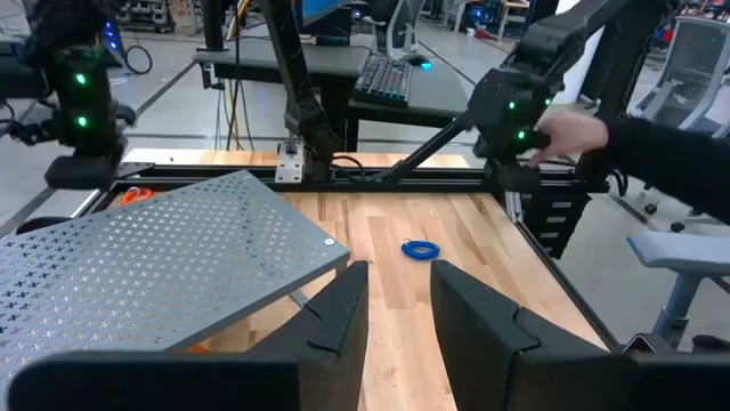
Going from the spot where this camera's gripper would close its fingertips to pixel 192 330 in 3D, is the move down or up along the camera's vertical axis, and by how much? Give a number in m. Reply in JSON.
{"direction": "down", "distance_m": 0.073}

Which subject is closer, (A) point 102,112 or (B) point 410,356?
(B) point 410,356

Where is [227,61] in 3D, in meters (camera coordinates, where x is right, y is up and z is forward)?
(-0.371, 0.389, 0.970)

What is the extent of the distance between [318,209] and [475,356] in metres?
0.592

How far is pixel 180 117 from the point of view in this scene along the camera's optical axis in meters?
3.031

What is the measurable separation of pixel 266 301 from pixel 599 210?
241.3 centimetres

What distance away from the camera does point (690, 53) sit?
201.6cm

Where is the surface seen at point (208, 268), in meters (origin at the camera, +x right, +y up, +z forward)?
(-0.144, -0.054, 0.332)

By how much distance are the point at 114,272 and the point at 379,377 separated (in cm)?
27.8

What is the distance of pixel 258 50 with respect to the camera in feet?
3.453

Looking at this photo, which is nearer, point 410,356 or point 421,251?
point 410,356

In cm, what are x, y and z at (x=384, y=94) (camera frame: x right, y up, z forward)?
(4.4, 29.6, 95.8)

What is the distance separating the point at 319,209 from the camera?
65.6cm

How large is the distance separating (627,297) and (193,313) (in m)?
1.889

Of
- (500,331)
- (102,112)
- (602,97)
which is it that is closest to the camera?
(500,331)

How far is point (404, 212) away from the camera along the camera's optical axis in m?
0.665

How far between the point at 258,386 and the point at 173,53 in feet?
18.071

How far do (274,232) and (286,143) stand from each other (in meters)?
0.447

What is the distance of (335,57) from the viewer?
1.062 meters

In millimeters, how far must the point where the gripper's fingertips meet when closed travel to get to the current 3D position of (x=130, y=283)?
294

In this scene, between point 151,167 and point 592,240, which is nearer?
point 151,167

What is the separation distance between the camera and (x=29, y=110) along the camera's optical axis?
45.3 centimetres

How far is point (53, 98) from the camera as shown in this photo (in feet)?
1.477

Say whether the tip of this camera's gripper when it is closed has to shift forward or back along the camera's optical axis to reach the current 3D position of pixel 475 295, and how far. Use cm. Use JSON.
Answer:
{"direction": "back", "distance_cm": 2.8}

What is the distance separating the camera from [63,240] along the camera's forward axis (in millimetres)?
346

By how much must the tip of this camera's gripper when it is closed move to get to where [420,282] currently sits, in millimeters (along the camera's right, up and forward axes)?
(64, -86, 415)

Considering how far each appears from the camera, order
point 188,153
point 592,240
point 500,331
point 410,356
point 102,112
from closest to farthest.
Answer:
point 500,331
point 410,356
point 102,112
point 188,153
point 592,240
